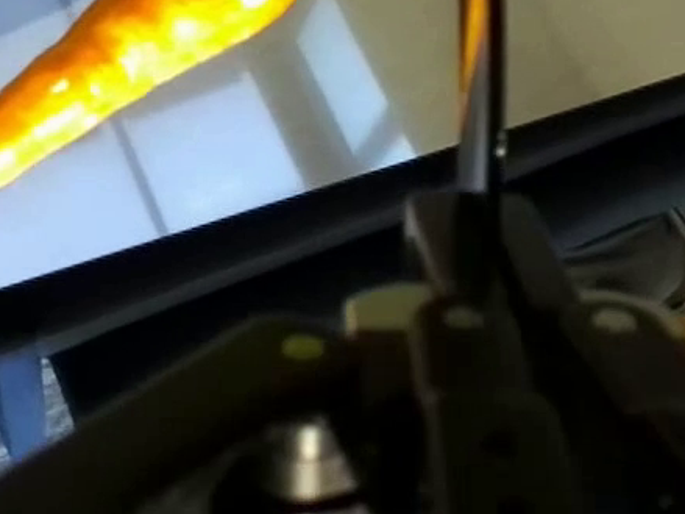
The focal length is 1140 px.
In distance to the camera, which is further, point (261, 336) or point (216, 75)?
point (216, 75)

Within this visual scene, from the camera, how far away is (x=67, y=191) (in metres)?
0.48

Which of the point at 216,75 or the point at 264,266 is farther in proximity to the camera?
the point at 264,266

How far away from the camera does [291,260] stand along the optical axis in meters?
1.96

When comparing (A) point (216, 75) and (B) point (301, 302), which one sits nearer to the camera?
(A) point (216, 75)

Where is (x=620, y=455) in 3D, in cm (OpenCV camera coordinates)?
(2.6, 1.9, 11.4)

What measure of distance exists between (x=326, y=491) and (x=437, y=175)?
1.89 metres

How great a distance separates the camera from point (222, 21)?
316 millimetres

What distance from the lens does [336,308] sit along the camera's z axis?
202.5 centimetres

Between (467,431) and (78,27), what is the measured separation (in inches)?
9.55

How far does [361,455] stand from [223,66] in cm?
33.2

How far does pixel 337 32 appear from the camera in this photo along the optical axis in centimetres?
45.7

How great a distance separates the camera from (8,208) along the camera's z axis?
472 mm

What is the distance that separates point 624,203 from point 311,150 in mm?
1753

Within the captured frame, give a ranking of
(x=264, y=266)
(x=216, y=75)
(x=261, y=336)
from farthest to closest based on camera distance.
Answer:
(x=264, y=266)
(x=216, y=75)
(x=261, y=336)

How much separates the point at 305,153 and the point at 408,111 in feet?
0.18

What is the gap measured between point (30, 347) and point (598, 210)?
3.536 feet

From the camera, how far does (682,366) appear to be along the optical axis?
0.12 meters

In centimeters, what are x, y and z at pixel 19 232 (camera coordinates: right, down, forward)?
(-14.2, -1.1, 49.7)

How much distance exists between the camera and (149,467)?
0.331ft

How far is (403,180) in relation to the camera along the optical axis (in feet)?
6.47

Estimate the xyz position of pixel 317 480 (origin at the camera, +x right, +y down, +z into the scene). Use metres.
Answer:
(-0.003, 0.024, 0.124)

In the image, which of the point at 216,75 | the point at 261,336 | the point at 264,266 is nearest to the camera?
the point at 261,336
